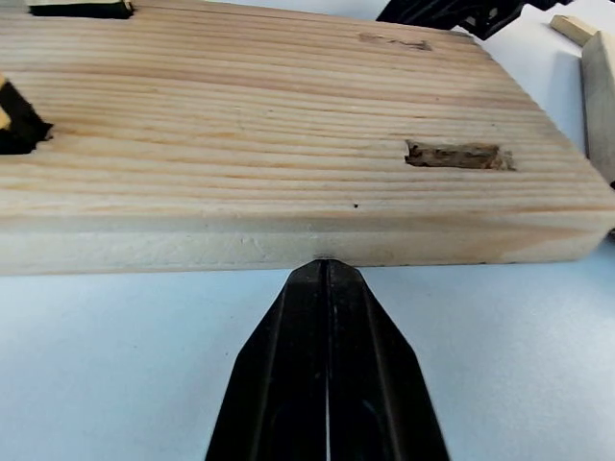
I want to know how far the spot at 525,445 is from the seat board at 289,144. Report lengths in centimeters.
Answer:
11 centimeters
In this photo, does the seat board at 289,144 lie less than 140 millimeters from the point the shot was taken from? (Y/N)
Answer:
Y
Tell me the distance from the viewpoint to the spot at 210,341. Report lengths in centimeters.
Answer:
9 centimeters
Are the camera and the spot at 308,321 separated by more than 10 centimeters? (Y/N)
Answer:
N
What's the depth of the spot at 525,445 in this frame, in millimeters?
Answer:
83 millimeters
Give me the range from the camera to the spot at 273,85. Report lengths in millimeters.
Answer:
113 millimeters
